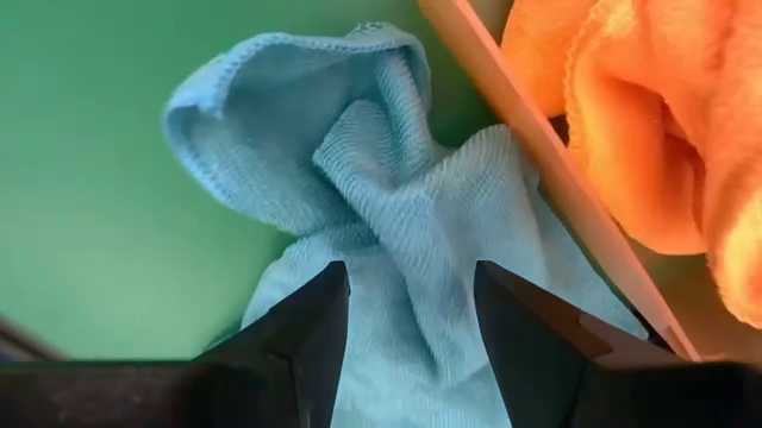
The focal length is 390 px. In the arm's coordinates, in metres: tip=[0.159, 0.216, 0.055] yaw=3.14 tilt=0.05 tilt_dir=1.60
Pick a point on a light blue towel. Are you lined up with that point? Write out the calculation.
Light blue towel: pixel (300, 137)
Going straight down, the gripper lands at: (413, 253)
Error right in the image ≈ -0.037 m
Error up in the image ≈ 0.033 m
Image right, in the arm's axes = (cos(yaw), sin(yaw)) = (cos(3.14), sin(3.14)) = (-1.000, 0.002)
Image up, in the arm's axes = (-sin(yaw), cos(yaw)) = (-0.002, -1.000)
Move = error right * image right + error up * image up = -0.037 * (-1.000, 0.002) + 0.033 * (-0.002, -1.000) = (0.037, -0.033) m
Goal = tip + move = (0.159, 0.216) + (0.037, -0.033) = (0.196, 0.183) m
Length of the move = sqrt(0.037^2 + (-0.033)^2) = 0.050 m
Lined up (within 0.02 m)? 0.050 >= 0.02, so no
